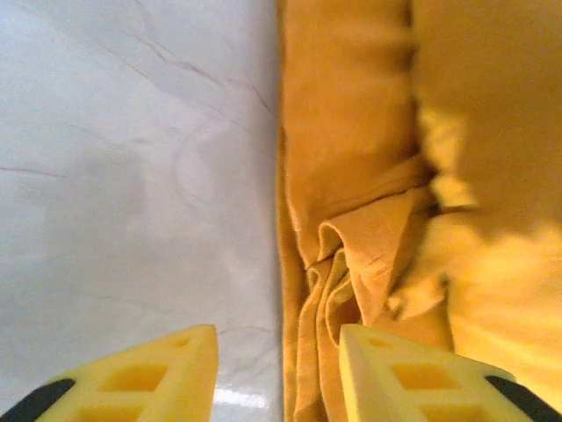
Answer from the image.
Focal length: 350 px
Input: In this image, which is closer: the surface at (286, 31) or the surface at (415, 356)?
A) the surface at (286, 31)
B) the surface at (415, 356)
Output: B) the surface at (415, 356)
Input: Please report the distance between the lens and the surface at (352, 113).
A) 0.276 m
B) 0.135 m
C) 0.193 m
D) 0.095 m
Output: B) 0.135 m
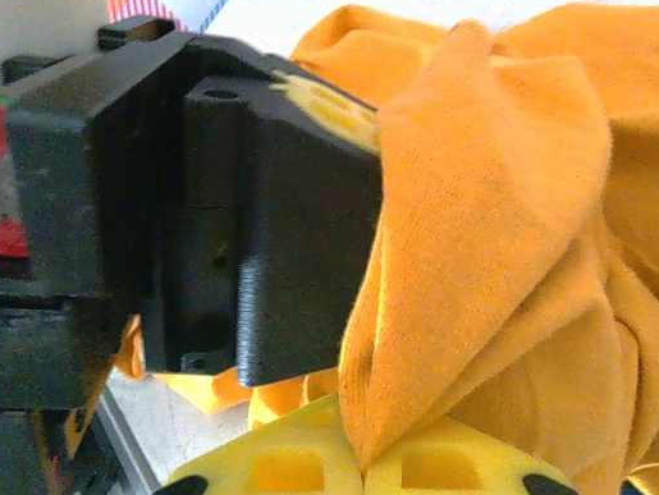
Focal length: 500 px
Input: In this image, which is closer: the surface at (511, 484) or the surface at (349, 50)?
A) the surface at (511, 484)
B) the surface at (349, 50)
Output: A) the surface at (511, 484)
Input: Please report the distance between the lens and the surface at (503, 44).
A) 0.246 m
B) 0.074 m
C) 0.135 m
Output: A) 0.246 m
